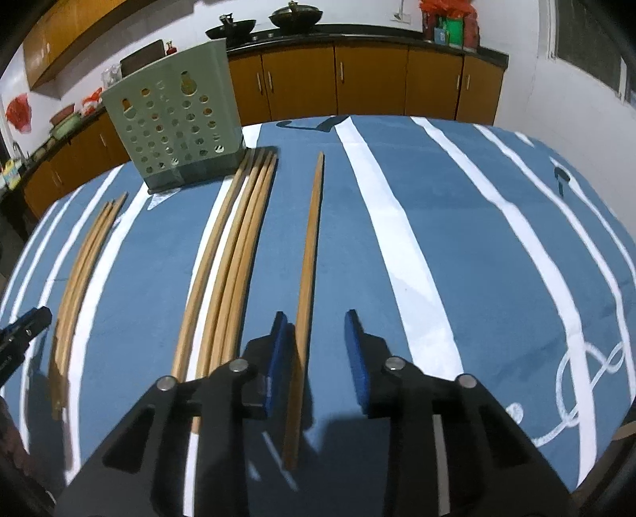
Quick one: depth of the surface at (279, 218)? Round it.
19 centimeters

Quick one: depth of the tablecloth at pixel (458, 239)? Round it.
17 centimeters

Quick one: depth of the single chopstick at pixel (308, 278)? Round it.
15 centimeters

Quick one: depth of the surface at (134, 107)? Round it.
15 centimeters

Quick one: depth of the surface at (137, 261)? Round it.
18 centimeters

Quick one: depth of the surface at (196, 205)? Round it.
21 centimeters

